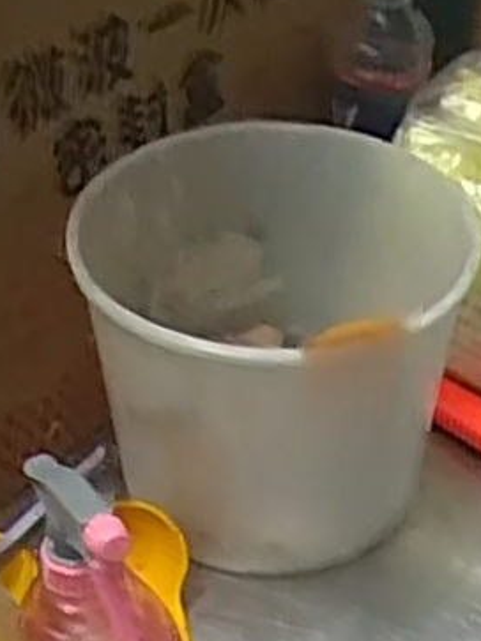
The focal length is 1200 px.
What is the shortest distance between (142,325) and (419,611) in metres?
0.226

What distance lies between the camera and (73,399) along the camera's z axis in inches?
28.87

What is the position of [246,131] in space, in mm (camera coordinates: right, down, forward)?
(4, -105, 695)

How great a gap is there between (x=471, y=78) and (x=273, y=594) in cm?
33.8

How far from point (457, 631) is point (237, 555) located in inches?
5.08

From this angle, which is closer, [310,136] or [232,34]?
[310,136]

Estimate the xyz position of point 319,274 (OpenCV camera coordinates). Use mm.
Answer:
(49, -28, 756)

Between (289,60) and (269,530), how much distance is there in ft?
1.043

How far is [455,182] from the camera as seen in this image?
69.3 centimetres

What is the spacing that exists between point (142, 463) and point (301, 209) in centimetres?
18.6

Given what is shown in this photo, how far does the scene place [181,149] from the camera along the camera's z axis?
0.694 m

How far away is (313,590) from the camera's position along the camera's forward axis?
2.139 ft

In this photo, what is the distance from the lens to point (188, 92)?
729 millimetres

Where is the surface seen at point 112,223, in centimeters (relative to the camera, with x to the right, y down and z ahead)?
(-7.3, -5.5, 71.0)

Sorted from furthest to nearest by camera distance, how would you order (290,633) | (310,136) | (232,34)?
(232,34) > (310,136) > (290,633)

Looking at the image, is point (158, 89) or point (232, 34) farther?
point (232, 34)

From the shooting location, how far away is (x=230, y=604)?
0.654 meters

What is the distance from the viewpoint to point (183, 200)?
721mm

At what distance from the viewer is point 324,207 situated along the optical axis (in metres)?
0.726

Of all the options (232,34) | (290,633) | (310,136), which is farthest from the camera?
(232,34)

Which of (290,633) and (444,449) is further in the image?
(444,449)

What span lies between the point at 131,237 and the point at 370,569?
24.0 cm

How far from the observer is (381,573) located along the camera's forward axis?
65.9 centimetres
